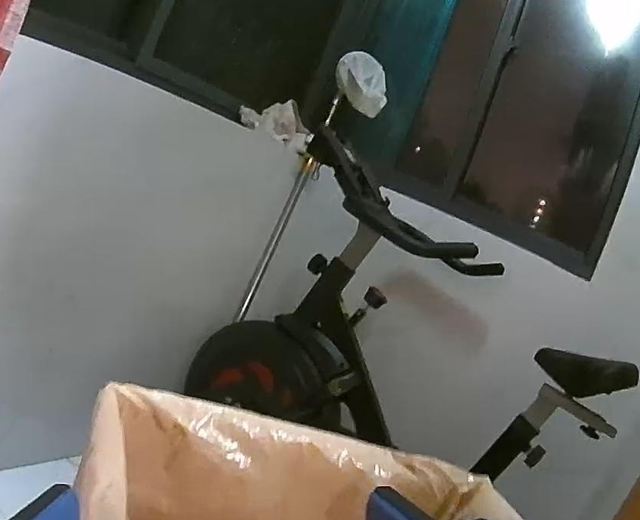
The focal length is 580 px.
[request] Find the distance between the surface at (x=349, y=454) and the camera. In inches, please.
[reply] around 15 inches
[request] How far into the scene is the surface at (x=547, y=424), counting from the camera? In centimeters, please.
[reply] around 134 centimeters
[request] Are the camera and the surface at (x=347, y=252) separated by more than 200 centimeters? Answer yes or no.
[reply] no
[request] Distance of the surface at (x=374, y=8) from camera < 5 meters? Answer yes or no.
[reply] yes
